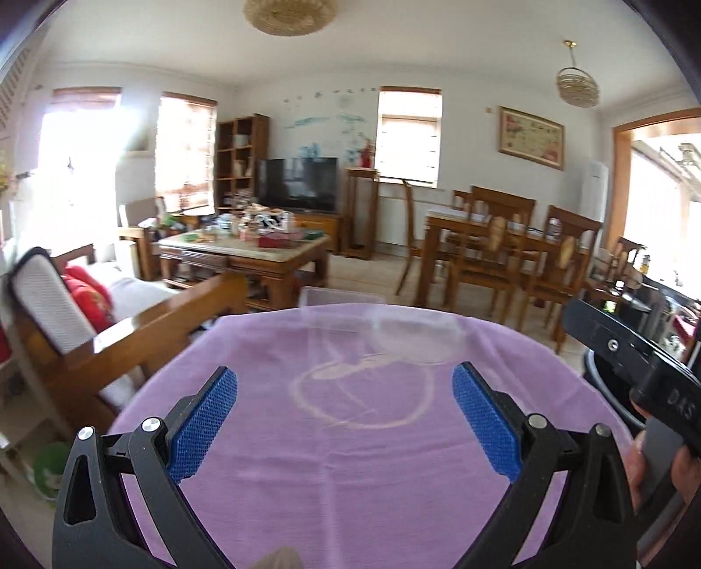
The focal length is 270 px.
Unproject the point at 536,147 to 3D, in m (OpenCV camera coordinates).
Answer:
(2.602, -1.980, 2.599)

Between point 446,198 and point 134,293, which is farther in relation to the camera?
point 446,198

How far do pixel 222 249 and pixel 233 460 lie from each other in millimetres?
1953

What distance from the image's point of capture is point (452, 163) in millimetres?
3143

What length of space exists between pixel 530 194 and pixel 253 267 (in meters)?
3.547

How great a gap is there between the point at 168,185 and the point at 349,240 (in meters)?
2.741

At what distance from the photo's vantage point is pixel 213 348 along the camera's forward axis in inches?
13.05

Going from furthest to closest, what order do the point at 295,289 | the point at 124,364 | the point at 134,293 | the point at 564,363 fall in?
the point at 295,289
the point at 134,293
the point at 124,364
the point at 564,363

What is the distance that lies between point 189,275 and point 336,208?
6.999ft

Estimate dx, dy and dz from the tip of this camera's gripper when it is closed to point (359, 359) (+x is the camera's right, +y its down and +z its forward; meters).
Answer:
(0.019, 0.050, 0.213)

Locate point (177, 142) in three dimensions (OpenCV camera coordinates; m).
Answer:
(-2.462, -2.220, 2.972)

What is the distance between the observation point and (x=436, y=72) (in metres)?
2.683

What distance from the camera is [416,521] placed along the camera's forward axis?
0.146 metres

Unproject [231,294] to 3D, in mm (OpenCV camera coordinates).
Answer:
(-441, 5, 992)

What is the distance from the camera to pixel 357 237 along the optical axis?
3614 mm

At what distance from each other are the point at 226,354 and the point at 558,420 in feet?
1.407

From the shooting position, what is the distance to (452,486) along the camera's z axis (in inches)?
6.82

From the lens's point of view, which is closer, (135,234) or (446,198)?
(135,234)

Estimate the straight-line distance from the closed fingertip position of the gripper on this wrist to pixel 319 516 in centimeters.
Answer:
13.5

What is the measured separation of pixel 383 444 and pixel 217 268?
1958mm

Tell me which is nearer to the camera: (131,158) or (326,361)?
(326,361)

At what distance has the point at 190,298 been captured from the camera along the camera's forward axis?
2.754ft

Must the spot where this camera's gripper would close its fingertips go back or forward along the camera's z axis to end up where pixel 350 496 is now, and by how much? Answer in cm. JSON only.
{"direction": "forward", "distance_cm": 4.1}

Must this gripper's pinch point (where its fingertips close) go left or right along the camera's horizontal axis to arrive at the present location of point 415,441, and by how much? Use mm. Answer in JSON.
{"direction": "right", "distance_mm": 67}

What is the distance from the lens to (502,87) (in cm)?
244.7

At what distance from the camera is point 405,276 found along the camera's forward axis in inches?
94.62

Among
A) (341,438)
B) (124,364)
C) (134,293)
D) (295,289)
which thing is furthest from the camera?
(295,289)
